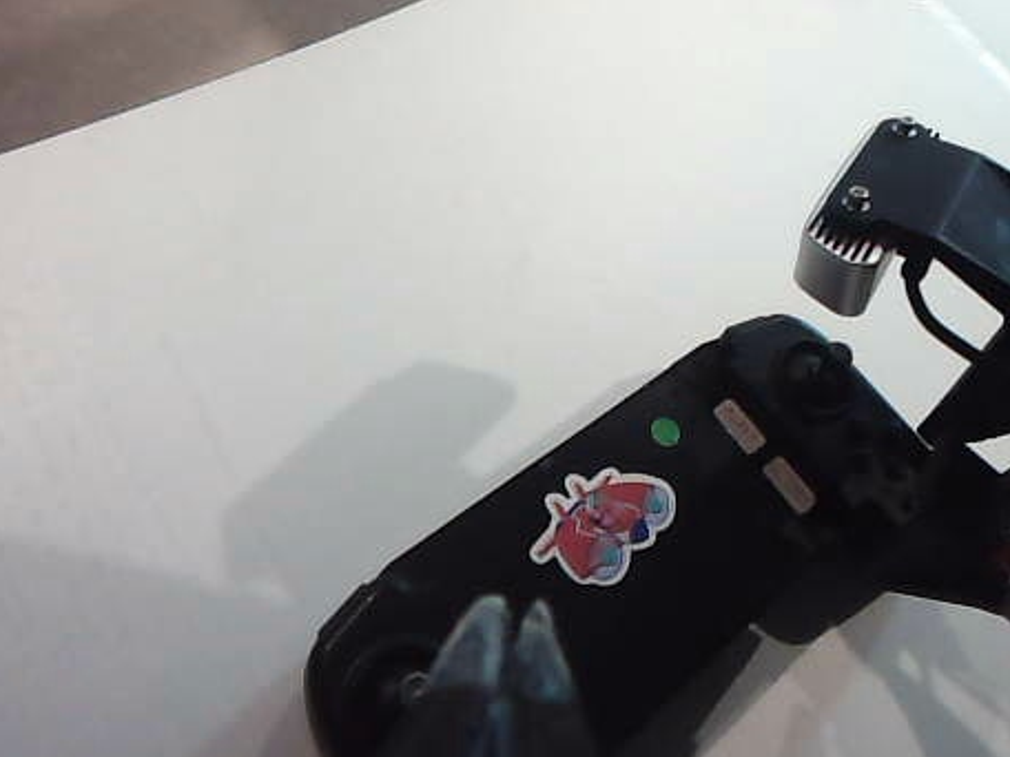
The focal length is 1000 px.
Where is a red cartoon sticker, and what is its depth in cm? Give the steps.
Pixel: (612, 514)
Edges: (587, 582), (619, 472)
Size in the image = √((619 − 587)² + (582 − 472)²) = 115 px
Real size ≈ 3.6 cm
Depth = focal length × real size ÷ size in the image = 1000 × 3.6 ÷ 115 = 31.3 cm
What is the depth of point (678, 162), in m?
0.442
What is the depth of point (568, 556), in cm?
30.6
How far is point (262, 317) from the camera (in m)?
0.346
